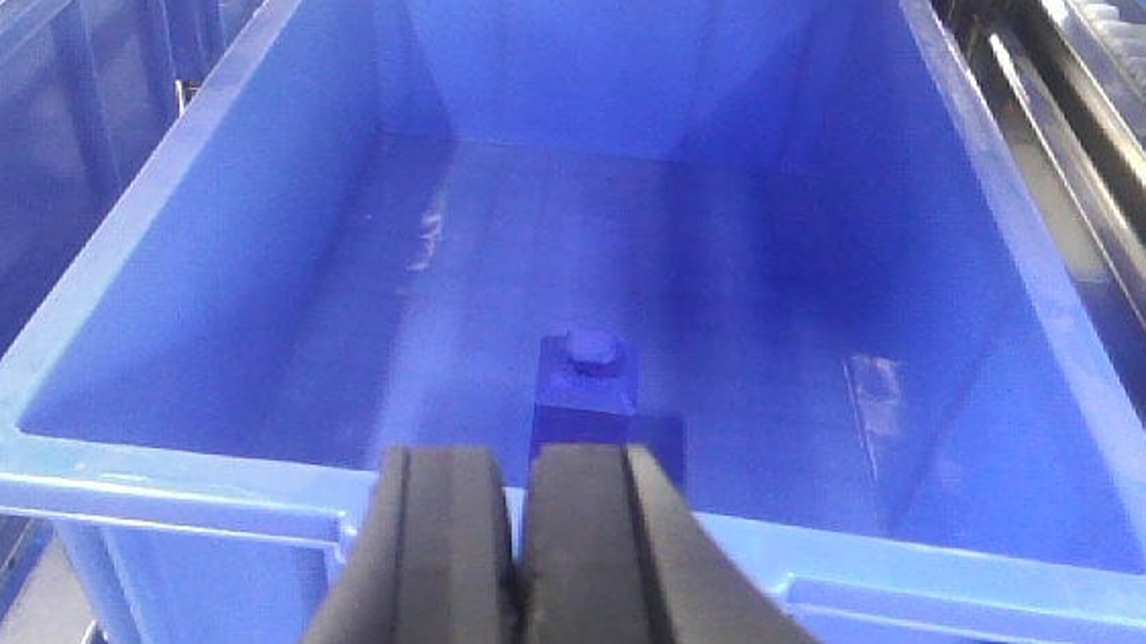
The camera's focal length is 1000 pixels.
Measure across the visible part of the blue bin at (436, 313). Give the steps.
Physical size ≈ 35.3 cm
Edge pixels: (49, 300), (1094, 337)
Apparent size = √((1094 - 49)² + (337 - 300)²) = 1046 px
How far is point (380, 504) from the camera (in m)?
0.102
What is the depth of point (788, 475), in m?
0.496
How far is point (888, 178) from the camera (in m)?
0.543
